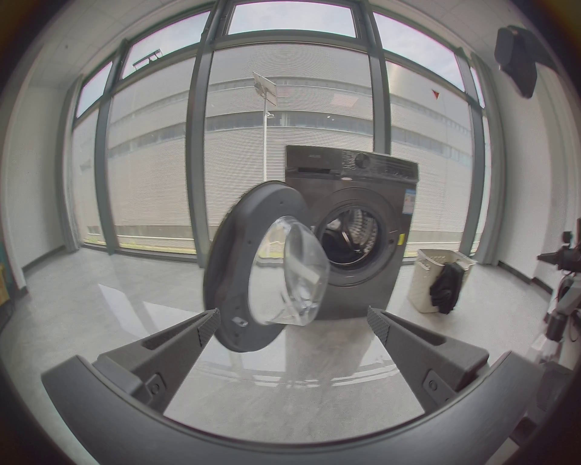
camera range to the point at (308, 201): 60 centimetres.
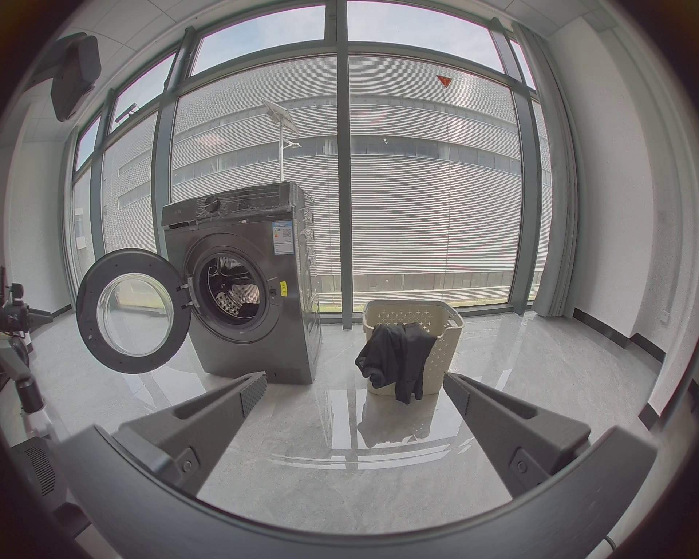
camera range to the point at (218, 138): 102 centimetres.
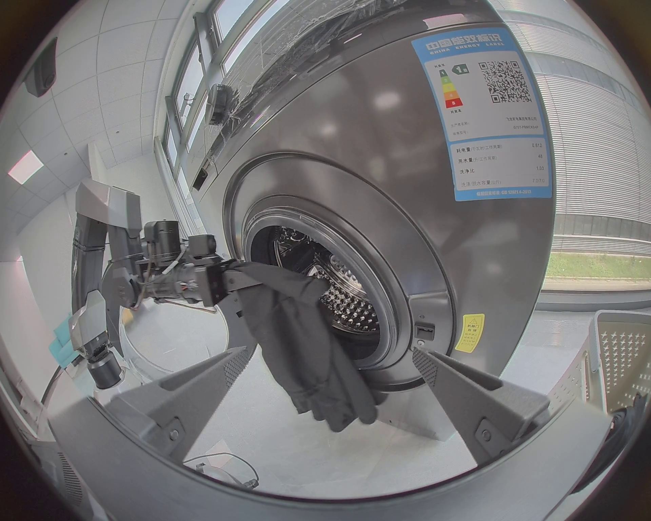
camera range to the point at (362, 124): 11 centimetres.
